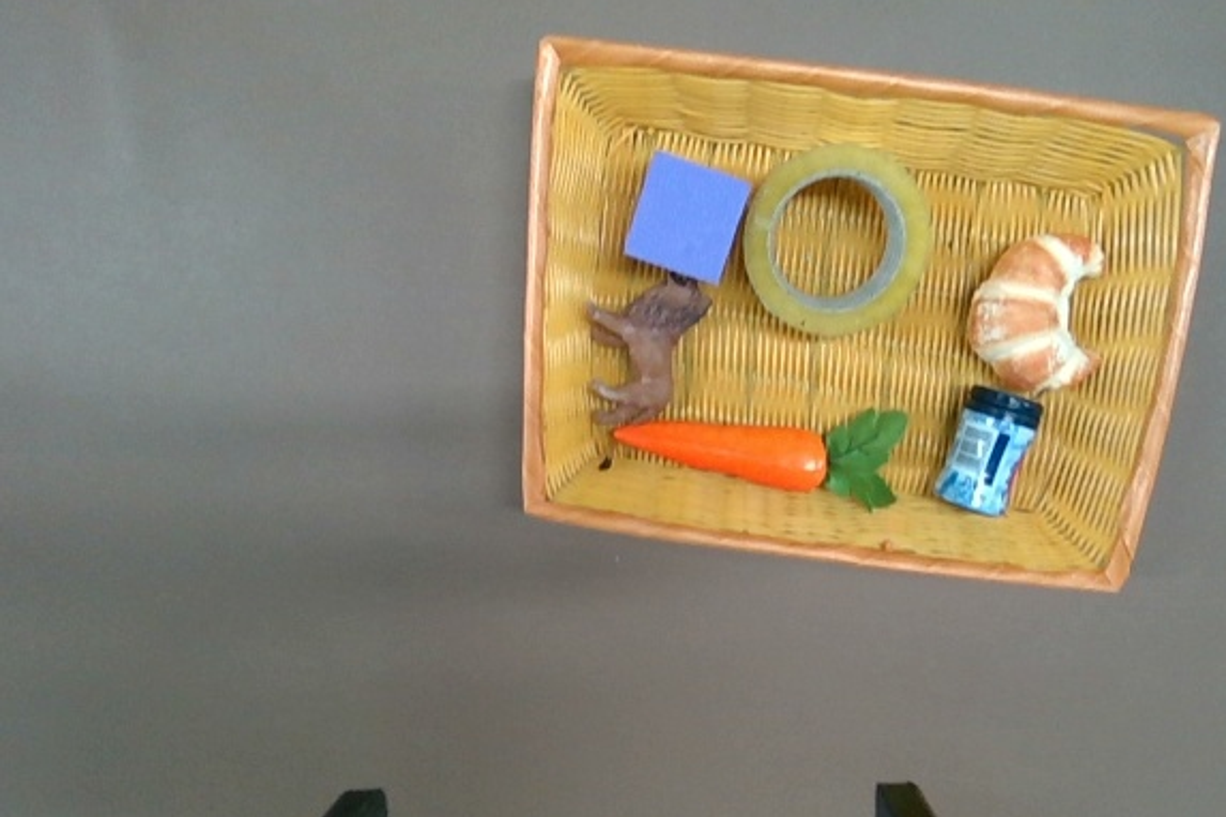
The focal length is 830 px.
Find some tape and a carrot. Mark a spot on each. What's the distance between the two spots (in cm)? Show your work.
Tape: at (844, 313), depth ≈ 51.2 cm
Carrot: at (773, 456), depth ≈ 55.1 cm
Gap across the image ≈ 9.6 cm
Depth gap = 55.1 - 51.2 = 3.9 cm
Straight-line distance = √(gap across the image² + depth gap²) = √(9.6² + 3.9²) = 10.4 cm
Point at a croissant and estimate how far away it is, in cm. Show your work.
Location: (1019, 306)
Edge pixels: (1033, 392), (1036, 236)
Apparent size = √((1036 - 1033)² + (392 - 236)²) = 156 px
True size ≈ 9.7 cm
Depth = focal length × true size / apparent size = 830 × 9.7 / 156 = 51.6 cm
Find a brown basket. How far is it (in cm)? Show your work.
Location: (1010, 163)
Edge pixels: (528, 277), (1180, 355)
Apparent size = √((1180 - 528)² + (355 - 277)²) = 657 px
True size ≈ 39.3 cm
Depth = focal length × true size / apparent size = 830 × 39.3 / 657 = 49.6 cm
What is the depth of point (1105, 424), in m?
0.540
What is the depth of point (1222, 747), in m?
0.613
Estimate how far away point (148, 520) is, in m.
0.605
